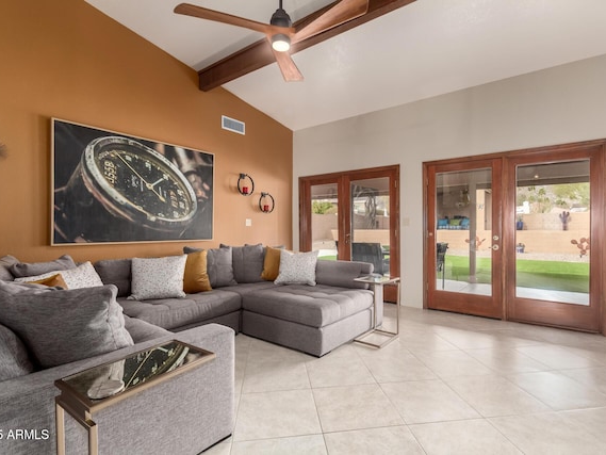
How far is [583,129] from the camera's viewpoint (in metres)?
3.29

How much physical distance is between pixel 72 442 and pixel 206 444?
0.67 metres

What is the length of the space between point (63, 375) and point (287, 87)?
4160 millimetres

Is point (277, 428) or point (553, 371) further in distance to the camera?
point (553, 371)

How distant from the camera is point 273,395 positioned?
218cm

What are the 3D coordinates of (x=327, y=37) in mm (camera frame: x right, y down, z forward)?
(246, -1881, 3159)

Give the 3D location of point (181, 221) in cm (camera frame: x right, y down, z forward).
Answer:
(-151, -8, 405)

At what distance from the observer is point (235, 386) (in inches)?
91.4

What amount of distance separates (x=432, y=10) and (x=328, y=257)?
367 centimetres

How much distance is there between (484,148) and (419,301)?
217 cm

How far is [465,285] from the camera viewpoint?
414 cm

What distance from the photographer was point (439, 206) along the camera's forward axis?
170 inches

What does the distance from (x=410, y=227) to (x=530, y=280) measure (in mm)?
1550

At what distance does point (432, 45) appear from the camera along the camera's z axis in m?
3.28

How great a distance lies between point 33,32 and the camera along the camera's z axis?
9.70ft

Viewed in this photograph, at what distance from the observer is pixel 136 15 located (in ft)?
11.1

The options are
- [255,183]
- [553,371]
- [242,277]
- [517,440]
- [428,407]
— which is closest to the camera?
[517,440]

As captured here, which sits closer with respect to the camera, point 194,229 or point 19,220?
point 19,220

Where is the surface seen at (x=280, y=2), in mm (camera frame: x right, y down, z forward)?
(-170, -1743, 2482)

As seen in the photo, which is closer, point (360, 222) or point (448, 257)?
point (448, 257)

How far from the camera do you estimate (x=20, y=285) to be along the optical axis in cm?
154

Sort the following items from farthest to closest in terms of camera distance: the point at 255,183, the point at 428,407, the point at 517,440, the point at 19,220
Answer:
the point at 255,183 > the point at 19,220 > the point at 428,407 > the point at 517,440

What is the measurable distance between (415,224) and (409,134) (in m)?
1.27
